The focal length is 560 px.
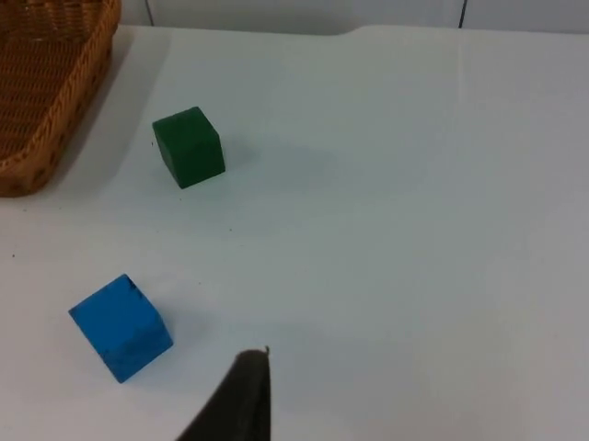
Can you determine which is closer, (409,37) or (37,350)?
(37,350)

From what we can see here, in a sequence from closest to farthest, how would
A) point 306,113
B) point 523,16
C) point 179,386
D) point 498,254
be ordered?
point 179,386, point 498,254, point 306,113, point 523,16

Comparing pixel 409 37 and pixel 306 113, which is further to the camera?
pixel 409 37

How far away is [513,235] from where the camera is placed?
1.644 feet

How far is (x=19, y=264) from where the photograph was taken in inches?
19.67

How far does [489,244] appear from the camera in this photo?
496mm

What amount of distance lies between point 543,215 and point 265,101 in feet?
1.017

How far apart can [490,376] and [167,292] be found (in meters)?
0.266

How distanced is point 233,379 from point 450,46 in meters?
0.658

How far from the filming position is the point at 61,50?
0.674 metres

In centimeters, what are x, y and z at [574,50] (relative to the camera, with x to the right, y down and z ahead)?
(33.0, -21.9, 66.4)

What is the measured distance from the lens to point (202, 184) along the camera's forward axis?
1.809 ft

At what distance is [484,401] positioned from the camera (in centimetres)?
41.1

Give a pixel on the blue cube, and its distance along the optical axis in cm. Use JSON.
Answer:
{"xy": [120, 326], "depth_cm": 40.2}

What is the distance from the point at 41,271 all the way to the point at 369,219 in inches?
11.60

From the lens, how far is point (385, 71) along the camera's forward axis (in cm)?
65.1

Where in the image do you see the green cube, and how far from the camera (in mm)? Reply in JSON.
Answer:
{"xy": [188, 146], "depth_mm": 514}

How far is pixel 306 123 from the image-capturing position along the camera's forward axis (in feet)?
1.971

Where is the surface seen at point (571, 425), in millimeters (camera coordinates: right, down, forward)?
(195, 134, 398)
